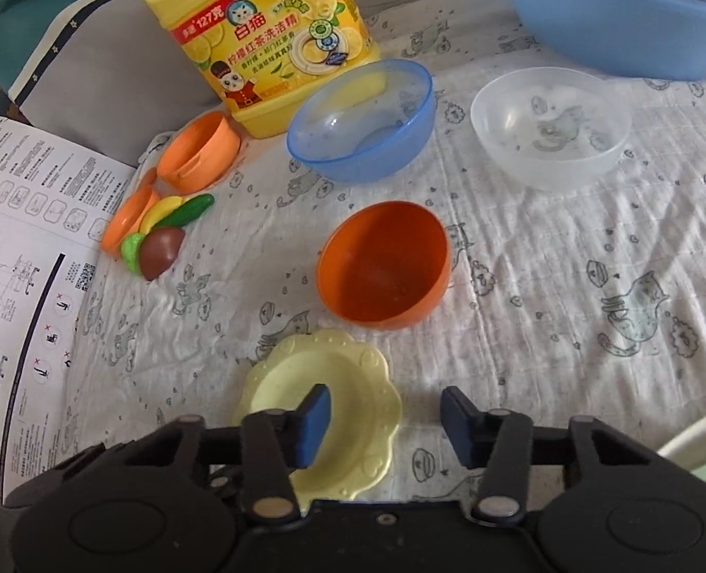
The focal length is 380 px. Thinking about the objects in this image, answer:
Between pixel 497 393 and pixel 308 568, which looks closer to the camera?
pixel 308 568

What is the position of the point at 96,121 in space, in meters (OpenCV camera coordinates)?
(-0.441, -0.281, 0.500)

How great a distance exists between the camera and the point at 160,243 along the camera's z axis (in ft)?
1.03

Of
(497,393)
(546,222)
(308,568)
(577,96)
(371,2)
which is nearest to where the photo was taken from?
(308,568)

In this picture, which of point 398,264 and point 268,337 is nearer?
point 398,264

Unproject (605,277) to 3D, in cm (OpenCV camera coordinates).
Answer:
(12.2, -0.6, 15.7)

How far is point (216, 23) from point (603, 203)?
30.4 cm

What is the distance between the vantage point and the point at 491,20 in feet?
0.95

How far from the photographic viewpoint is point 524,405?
0.15 meters

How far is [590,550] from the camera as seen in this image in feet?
0.12

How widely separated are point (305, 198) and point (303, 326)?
103 mm

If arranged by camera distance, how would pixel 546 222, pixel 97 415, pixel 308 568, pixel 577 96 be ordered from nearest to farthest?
pixel 308 568, pixel 546 222, pixel 577 96, pixel 97 415

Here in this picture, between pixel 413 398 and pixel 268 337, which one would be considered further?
pixel 268 337

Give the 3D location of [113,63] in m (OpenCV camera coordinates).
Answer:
(-0.357, -0.327, 0.408)

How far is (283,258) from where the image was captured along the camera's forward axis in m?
0.26

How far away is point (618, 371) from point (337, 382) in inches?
5.37

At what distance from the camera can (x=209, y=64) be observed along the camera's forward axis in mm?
275

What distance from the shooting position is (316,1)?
22.8cm

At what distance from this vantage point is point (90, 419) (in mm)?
287

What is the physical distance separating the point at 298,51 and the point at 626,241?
0.886 ft

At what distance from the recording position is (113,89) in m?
0.45

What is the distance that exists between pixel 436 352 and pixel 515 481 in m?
0.12

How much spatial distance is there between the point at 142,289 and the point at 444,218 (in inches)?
10.92
